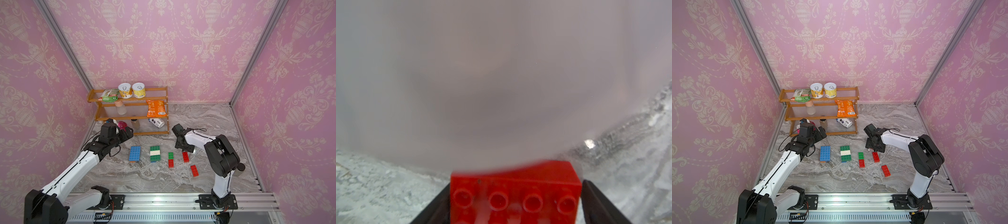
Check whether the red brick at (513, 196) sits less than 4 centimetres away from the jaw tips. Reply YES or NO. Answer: YES
